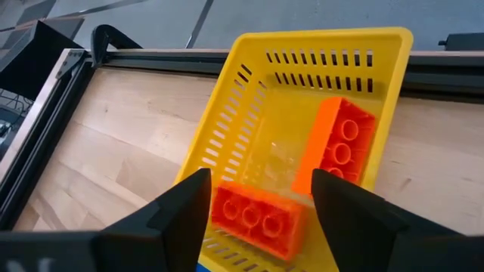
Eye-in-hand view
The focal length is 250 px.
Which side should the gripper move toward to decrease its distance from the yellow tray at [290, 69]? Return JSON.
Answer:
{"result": "right"}
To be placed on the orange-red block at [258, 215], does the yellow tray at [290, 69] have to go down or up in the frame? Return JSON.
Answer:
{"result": "down"}
